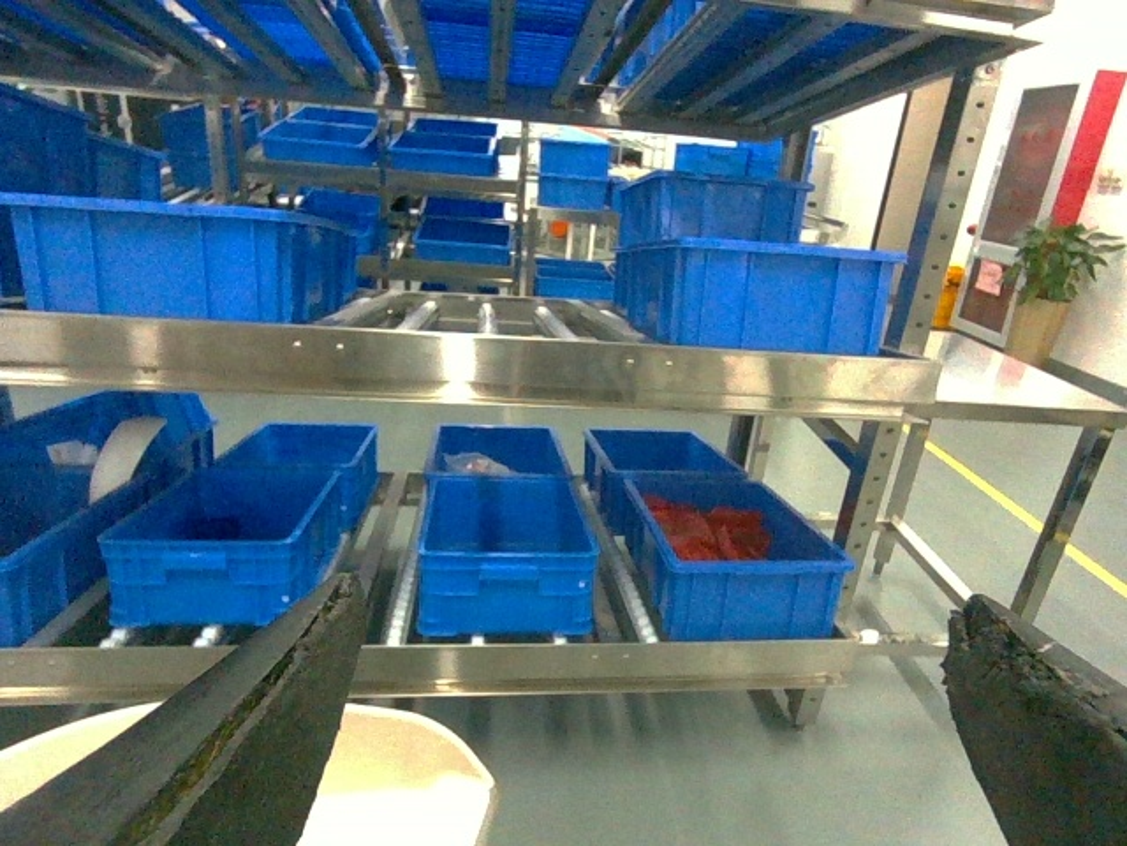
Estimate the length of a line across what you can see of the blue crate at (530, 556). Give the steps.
Real size ≈ 31.3 cm
Edge pixels: (419, 555), (595, 558)
Apparent size = √((595 - 419)² + (558 - 555)²) = 176 px
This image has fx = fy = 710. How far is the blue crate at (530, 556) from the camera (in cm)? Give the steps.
Depth = focal length × real size / apparent size = 710 × 31.3 / 176 = 126.3 cm
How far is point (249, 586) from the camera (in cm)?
124.8
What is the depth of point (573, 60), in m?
1.385
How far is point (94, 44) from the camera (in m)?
1.579
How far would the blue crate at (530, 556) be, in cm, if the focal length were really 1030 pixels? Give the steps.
Depth = focal length × real size / apparent size = 1030 × 31.3 / 176 = 183.2 cm
